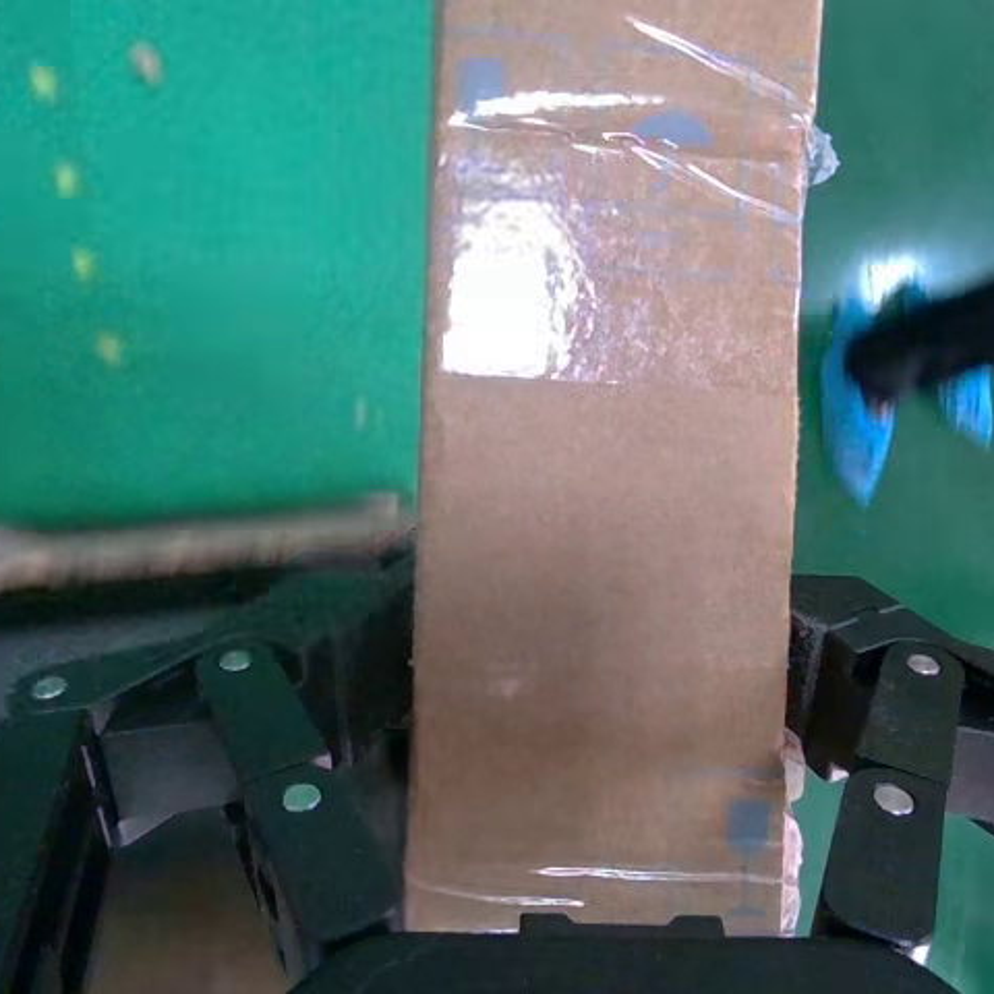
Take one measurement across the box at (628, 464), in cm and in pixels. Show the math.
Actual size ≈ 4.9 cm
Opposite edges: (424, 457), (794, 471)
Size in pixels = √((794 - 424)² + (471 - 457)²) = 370 px
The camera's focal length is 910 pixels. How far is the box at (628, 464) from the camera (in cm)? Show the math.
Depth = focal length · actual size / size in pixels = 910 · 4.9 / 370 = 12.1 cm
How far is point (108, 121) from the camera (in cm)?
49.8
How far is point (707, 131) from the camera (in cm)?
11.7
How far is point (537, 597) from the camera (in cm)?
11.9
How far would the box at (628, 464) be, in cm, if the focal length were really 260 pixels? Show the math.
Depth = focal length · actual size / size in pixels = 260 · 4.9 / 370 = 3.4 cm
